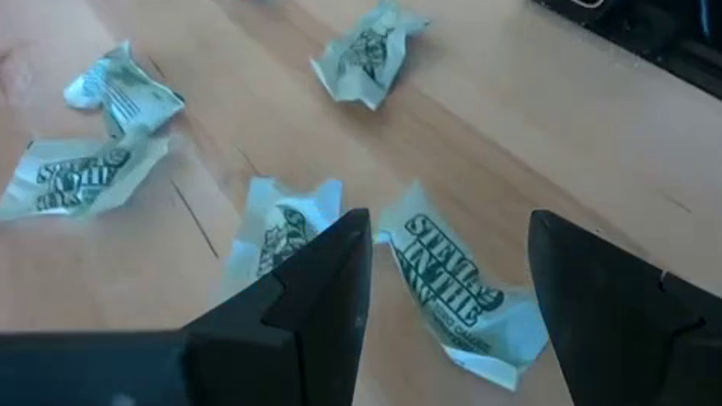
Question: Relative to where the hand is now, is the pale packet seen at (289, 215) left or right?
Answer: Left, judging by the image.

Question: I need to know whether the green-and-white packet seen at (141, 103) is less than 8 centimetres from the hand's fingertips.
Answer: no

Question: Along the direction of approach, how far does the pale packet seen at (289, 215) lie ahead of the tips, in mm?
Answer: 26 millimetres along the approach axis.

